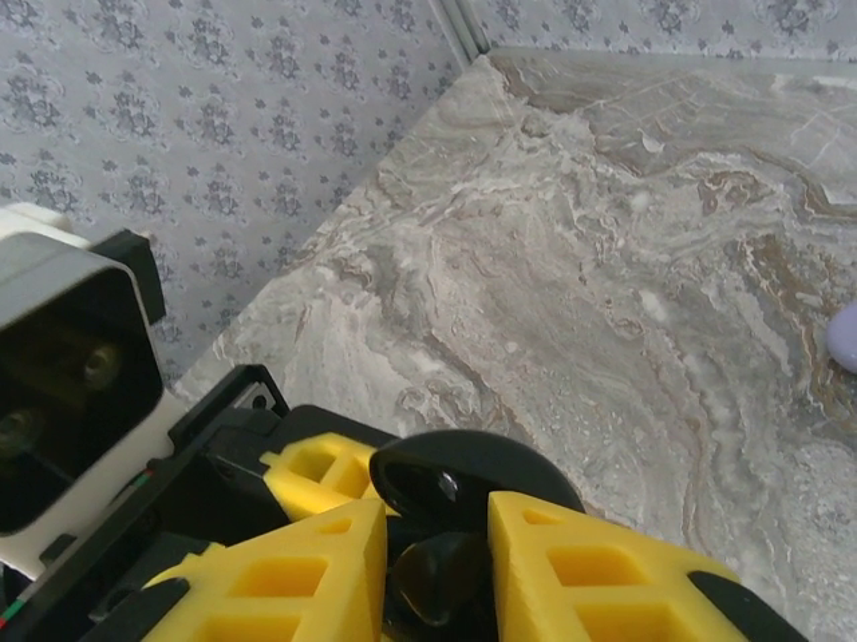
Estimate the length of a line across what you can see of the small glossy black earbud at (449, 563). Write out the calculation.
Real size: about 1.6 cm
Endpoints: (408, 605), (478, 535)
Apparent size = sqrt((478 - 408)^2 + (605 - 535)^2) = 99 px
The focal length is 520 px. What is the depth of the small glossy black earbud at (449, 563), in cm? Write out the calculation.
Distance = focal length * real size / apparent size = 520 * 1.6 / 99 = 8.4 cm
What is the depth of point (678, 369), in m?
0.359
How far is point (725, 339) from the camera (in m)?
0.355
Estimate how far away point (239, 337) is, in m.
0.638
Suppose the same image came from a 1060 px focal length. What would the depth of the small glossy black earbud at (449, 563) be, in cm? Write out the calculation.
Distance = focal length * real size / apparent size = 1060 * 1.6 / 99 = 17.1 cm
